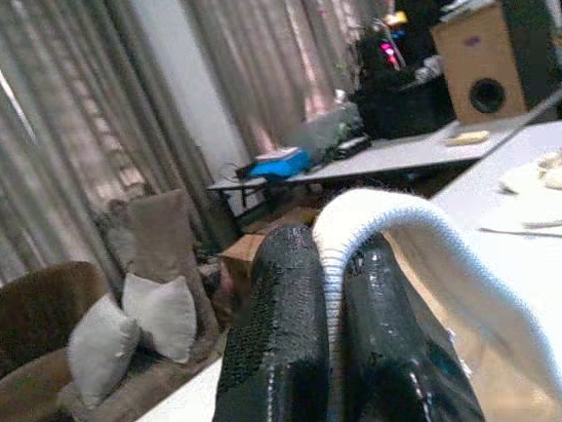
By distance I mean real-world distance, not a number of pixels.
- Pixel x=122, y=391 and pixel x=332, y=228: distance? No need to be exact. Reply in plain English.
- A straight line from pixel x=122, y=391 to pixel x=332, y=228 would be 117 cm long.
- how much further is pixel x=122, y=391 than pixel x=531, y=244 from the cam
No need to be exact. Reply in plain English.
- The offset in depth of pixel x=122, y=391 relative to pixel x=531, y=244 is 50 cm.
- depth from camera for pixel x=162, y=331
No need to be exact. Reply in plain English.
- Relative to the camera, pixel x=162, y=331 sits at a depth of 114 cm.
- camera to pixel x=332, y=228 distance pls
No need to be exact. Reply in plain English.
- The camera depth at pixel x=332, y=228 is 8 cm.
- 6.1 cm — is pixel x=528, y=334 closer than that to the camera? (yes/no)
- no
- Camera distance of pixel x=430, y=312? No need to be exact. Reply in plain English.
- Relative to the camera, pixel x=430, y=312 sits at a depth of 7 cm.
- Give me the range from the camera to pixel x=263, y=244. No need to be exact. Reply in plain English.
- The distance between the lens and pixel x=263, y=244 is 8 cm.
